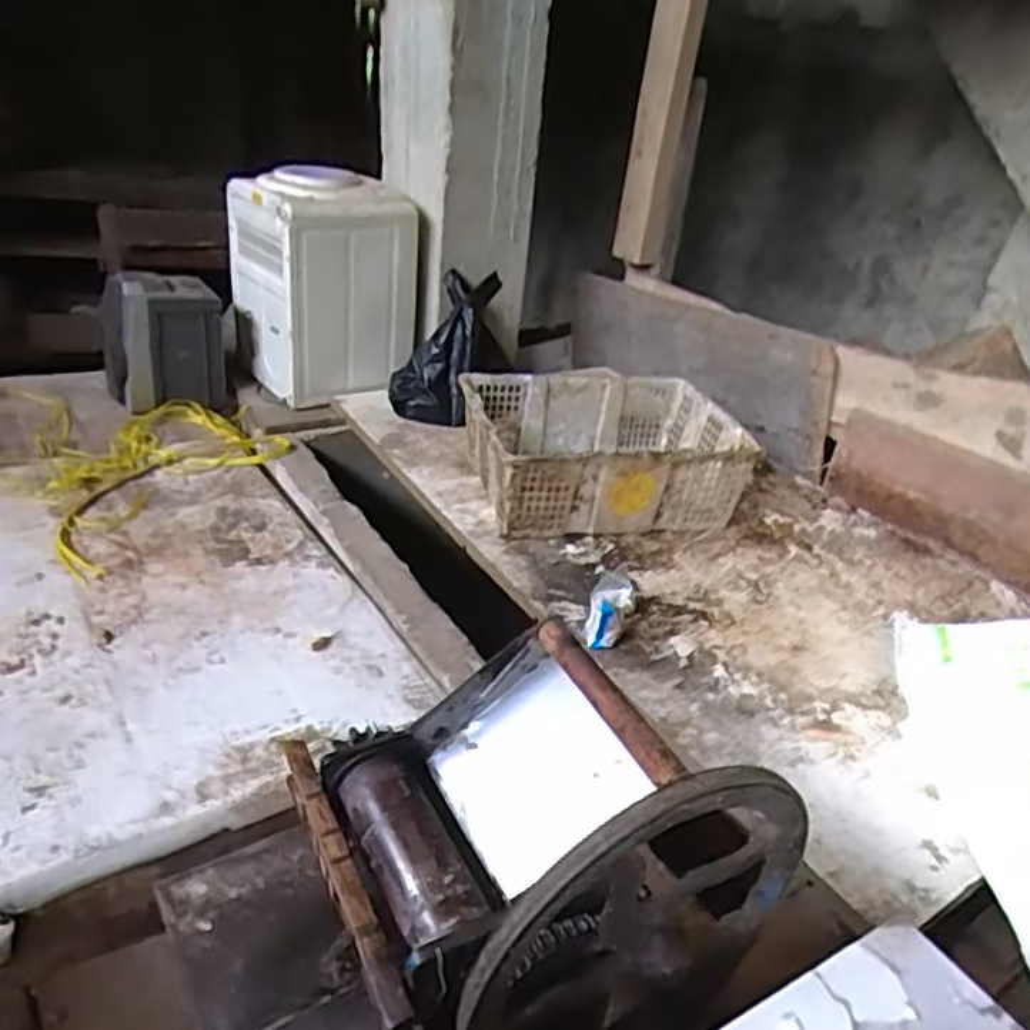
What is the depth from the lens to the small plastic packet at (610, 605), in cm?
113.2
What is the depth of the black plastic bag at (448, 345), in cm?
166.3
